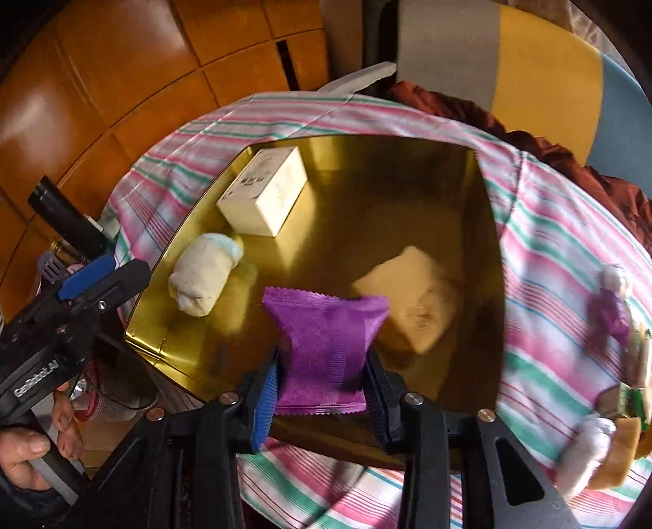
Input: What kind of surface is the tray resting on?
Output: A striped, multicoloured cloth
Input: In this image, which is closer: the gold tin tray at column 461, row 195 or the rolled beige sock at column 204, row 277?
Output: The rolled beige sock.
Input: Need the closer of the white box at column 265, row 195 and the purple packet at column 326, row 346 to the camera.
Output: The purple packet.
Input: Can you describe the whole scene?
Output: A black gripper reaches over a gold-coloured tray holding a purple packet, a white box, a tan block and a rolled pale cloth item. The tray sits on a striped pink, green and white cloth, with more small items lying to its right. A hand is visible at the lower left, and orange-brown tiles show at the upper left.
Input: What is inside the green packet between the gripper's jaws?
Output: The packet is purple, not green, and its contents aren't visible.
